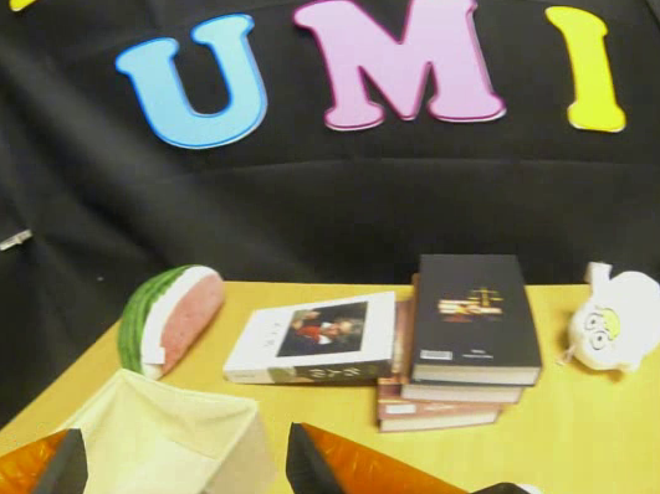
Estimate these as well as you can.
Distance from the watermelon-slice toy at (170, 318) to the flat book at (312, 338), in centimeters? 24.4 cm
Distance from the spot at pixel (210, 421) to the spot at pixel (4, 380), in centimeters? 86.4 cm
Distance from the spot at pixel (380, 0) to the cream fabric storage box at (169, 483), in centimeters? 97.7 cm
Distance from the spot at pixel (78, 423) to the spot at pixel (410, 425), in centimeters? 41.4 cm
Distance from the spot at pixel (291, 31) to the spot at pixel (334, 252), in centimeters? 54.6 cm
Now determine: the watermelon-slice toy at (170, 318) or the cream fabric storage box at (169, 483), which is farther from the camera? The watermelon-slice toy
